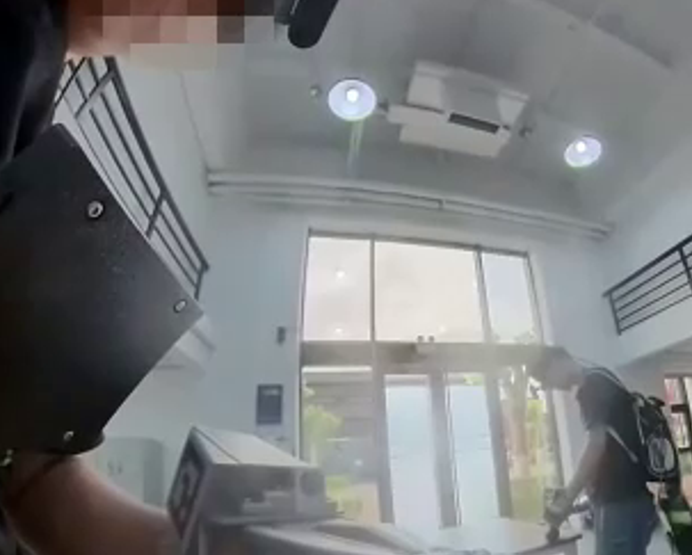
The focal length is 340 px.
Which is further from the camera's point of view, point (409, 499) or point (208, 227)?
point (208, 227)

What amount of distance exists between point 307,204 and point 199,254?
2049mm

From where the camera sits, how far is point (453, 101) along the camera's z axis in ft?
15.404

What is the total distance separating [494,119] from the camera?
4.604 meters

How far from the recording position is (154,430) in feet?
14.794

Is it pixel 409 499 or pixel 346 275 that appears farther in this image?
pixel 346 275

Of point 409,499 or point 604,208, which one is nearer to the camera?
point 409,499

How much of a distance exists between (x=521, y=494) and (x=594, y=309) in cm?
400.3

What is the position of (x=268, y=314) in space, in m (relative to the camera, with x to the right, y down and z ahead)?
(-1.170, 0.521, 5.426)

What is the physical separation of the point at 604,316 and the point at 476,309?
9.080 ft

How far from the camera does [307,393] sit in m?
5.100

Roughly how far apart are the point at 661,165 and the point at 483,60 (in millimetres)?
3661

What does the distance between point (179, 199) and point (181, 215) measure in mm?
371

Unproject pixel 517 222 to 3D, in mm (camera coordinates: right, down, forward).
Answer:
(3301, -1241, 6453)

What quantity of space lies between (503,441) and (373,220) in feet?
14.946

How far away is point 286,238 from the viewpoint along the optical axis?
6.107 meters

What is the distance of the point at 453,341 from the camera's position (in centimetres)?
566.1

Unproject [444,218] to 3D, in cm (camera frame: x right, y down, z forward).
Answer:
(181.4, -119.0, 660.8)

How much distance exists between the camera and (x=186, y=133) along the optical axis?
505.5 cm

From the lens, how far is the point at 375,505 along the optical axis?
4309 mm

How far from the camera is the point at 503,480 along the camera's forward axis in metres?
4.460
